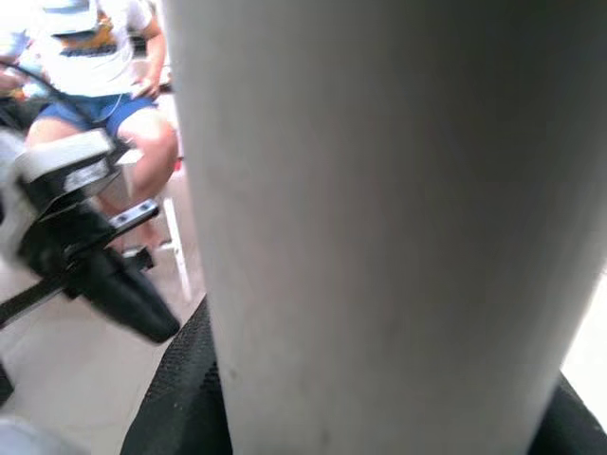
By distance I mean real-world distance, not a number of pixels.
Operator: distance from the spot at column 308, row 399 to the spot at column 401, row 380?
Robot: 0.015 meters
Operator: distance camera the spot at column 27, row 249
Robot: 0.242 meters
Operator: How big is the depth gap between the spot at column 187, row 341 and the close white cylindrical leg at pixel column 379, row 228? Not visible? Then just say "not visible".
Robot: 0.022 meters
